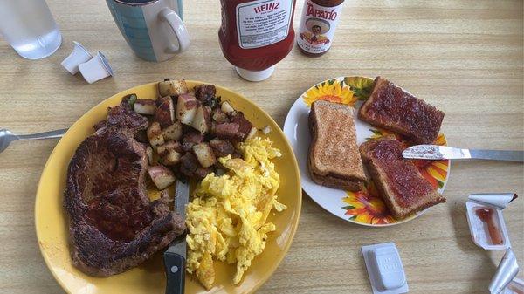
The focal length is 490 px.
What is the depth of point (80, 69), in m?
0.587
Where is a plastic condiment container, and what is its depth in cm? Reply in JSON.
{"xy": [497, 219], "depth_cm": 54.6}
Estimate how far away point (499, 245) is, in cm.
53.2
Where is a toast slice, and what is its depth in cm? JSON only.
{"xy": [334, 147], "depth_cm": 56.2}
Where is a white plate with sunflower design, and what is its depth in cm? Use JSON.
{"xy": [369, 195], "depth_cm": 54.7}
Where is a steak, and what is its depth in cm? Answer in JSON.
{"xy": [114, 200], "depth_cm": 49.0}
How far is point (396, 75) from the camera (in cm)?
66.0
